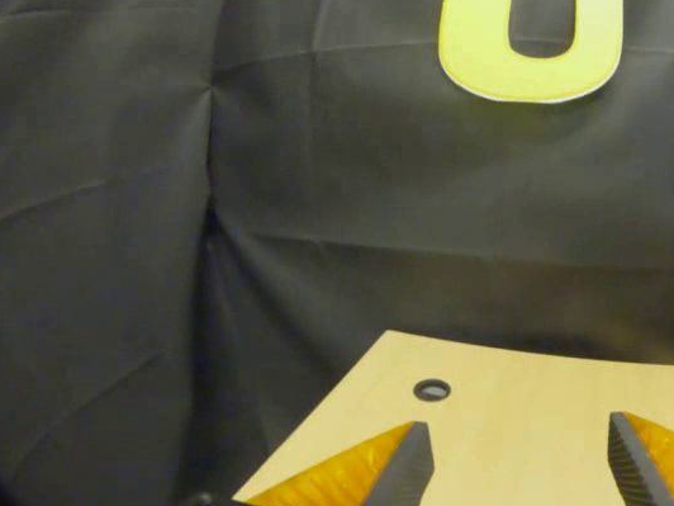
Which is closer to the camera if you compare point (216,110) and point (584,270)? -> The closer one is point (584,270).
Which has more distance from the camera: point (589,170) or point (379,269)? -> I'd go with point (379,269).
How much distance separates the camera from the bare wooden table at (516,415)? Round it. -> 47cm, roughly.
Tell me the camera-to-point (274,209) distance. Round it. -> Looks like 79cm.
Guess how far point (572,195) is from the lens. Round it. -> I'd estimate 51cm.
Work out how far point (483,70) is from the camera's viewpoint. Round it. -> 52cm or so.
